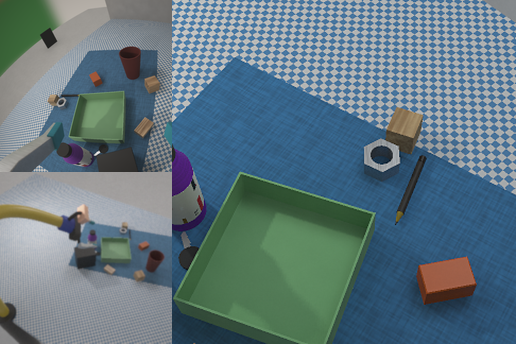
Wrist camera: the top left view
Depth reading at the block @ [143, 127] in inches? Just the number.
11.0
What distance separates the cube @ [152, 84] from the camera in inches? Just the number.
13.0
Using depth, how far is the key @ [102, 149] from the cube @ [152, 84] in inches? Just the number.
9.4
